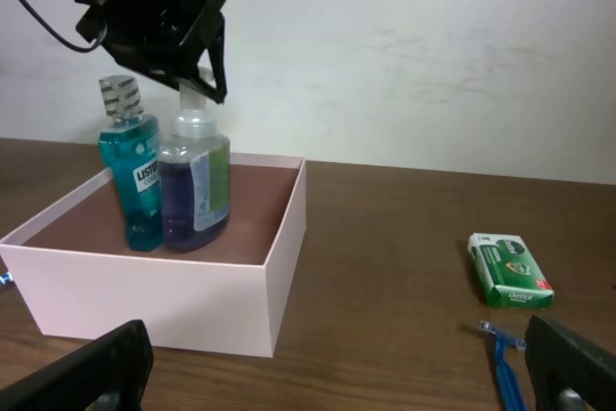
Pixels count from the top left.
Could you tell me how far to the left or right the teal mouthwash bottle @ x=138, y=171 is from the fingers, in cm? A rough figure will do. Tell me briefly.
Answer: Estimate: 18 centimeters left.
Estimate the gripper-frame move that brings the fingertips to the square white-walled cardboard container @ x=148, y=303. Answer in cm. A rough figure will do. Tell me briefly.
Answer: You'd move 13 centimeters left, 10 centimeters down and 14 centimeters forward.
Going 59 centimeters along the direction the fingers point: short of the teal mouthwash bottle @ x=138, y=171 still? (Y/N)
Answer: N
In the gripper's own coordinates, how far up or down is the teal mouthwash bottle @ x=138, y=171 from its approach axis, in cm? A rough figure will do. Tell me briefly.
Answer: Shift 5 centimeters down.
